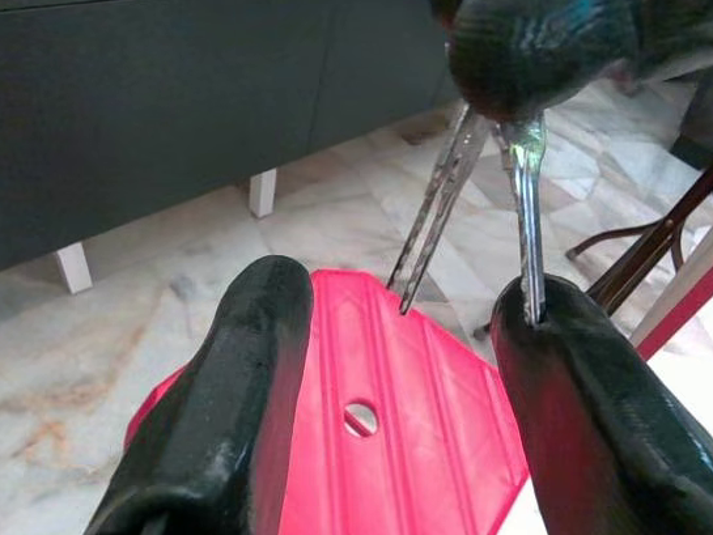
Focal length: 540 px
Prompt: what is distance of the spot at pixel (283, 424) to the camera
Use centimeters. A rough figure will do.
Response: 8 cm

Prompt: What distance separates the spot at pixel (312, 138) from the camera? Use centimeters. A rough figure will do.
Response: 95 cm

Prompt: what is distance of the spot at pixel (539, 301) to the camera
Use centimeters. A rough figure will do.
Response: 8 cm

Prompt: How far does the spot at pixel (312, 138) sit from the spot at pixel (34, 534)? Use centimeters. A rough figure will do.
Response: 73 cm

Prompt: Is it the spot at pixel (34, 534) or the spot at pixel (35, 362) that's farther from the camera?
Response: The spot at pixel (35, 362)

Prompt: I need to know which is nearer the camera, the spot at pixel (369, 16) or the spot at pixel (357, 393).
Response: The spot at pixel (357, 393)

